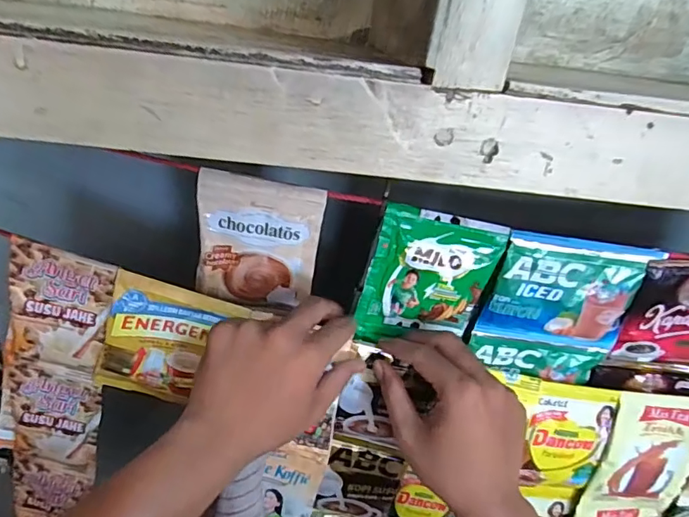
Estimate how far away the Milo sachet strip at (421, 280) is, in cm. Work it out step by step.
Edges: (408, 206), (366, 342)
Actual size: about 11.1 cm
Apparent size = sqrt((408 - 366)^2 + (342 - 206)^2) = 142 px
Focal length: about 500 px
Distance = focal length * actual size / apparent size = 500 * 11.1 / 142 = 39.1 cm
